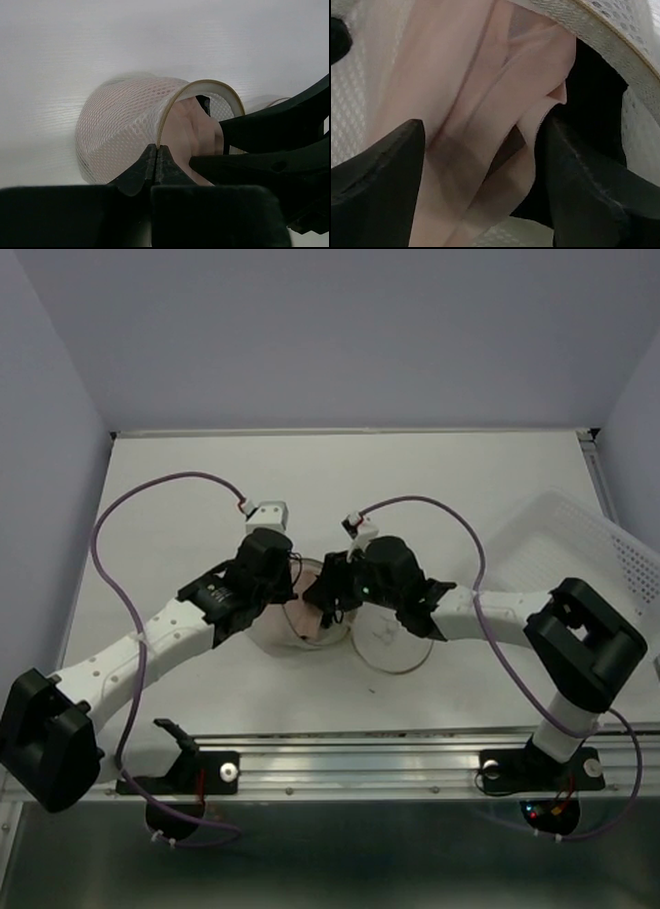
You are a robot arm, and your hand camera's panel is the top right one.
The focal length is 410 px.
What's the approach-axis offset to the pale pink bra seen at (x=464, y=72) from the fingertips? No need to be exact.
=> 0.01 meters
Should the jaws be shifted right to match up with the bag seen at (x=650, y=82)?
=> Yes
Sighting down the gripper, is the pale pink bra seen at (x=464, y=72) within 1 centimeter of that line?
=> No
